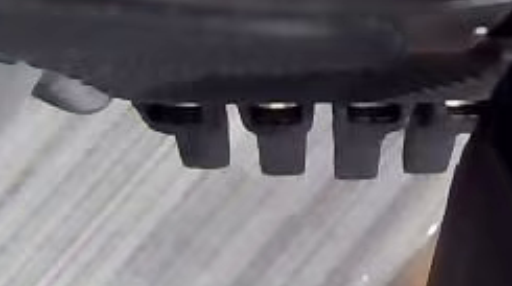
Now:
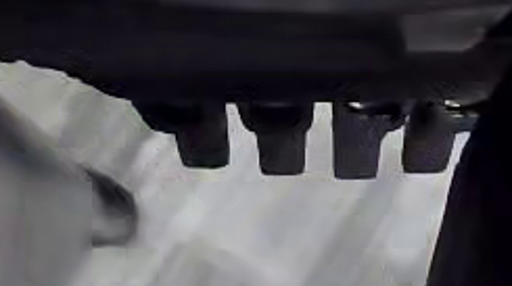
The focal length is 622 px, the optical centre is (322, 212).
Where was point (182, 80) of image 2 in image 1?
on the gripper
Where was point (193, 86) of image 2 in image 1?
on the gripper
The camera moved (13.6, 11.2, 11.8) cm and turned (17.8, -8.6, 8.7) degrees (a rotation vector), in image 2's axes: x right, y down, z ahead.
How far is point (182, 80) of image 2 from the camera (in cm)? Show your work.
In image 1: it moves with the camera, so can't triangulate
Depth by eye ≈ 7.5 cm
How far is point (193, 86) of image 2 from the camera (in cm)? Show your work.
In image 1: it moves with the camera, so can't triangulate
Depth by eye ≈ 7.9 cm
